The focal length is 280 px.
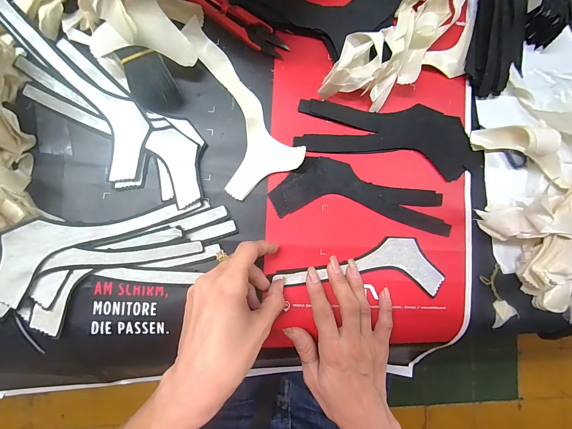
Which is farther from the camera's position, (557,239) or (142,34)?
(557,239)

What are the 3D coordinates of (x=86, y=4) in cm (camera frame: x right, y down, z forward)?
(-16.9, -17.8, 23.5)

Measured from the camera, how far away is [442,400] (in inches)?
41.32

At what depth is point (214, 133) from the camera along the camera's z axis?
0.28 metres

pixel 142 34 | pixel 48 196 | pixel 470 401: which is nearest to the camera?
pixel 142 34

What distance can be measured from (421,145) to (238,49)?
22.3 centimetres

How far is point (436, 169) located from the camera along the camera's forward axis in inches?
12.20

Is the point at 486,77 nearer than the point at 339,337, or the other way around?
the point at 339,337

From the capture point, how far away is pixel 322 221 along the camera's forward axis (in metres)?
0.29

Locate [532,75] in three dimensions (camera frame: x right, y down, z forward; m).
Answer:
(0.296, -0.167, 0.332)

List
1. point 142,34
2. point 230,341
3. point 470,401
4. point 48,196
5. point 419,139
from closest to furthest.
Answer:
1. point 230,341
2. point 142,34
3. point 48,196
4. point 419,139
5. point 470,401

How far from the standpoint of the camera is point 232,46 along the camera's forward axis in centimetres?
28.8

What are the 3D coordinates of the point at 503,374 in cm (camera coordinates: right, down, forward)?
(86.5, 63.4, 110.0)

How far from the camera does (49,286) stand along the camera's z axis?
0.819ft

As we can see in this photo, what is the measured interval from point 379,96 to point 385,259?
0.17 metres

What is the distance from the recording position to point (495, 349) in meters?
1.10

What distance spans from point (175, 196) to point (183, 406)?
174 millimetres

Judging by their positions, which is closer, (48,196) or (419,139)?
(48,196)

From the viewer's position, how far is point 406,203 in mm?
302

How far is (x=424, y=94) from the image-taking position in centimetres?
31.1

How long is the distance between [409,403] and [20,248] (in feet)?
4.27

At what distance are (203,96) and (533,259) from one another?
1.250 ft
